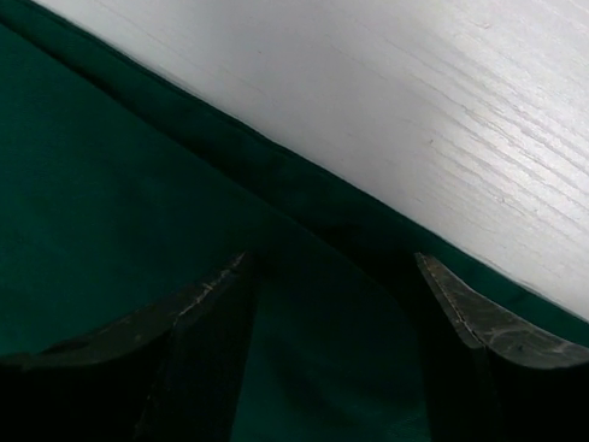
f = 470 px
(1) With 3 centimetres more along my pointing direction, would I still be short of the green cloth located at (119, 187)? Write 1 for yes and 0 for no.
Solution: 0
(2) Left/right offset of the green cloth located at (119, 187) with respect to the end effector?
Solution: 6.8 centimetres to the left.
